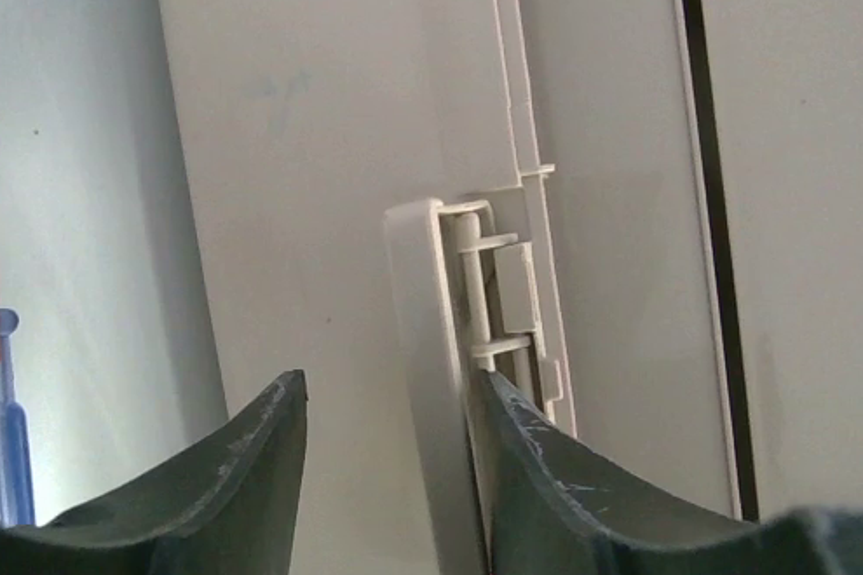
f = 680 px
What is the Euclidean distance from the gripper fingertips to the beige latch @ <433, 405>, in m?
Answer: 0.01
